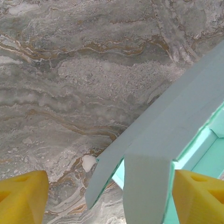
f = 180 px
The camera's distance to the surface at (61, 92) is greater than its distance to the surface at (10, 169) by 30 mm.
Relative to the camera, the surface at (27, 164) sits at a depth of 203 mm.
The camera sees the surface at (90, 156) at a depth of 221 mm.
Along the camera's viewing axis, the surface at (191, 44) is 288 mm out.
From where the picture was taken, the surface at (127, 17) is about 273 mm away.
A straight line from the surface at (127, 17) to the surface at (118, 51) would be 60 mm long.
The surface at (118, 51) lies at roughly 258 mm from the camera.
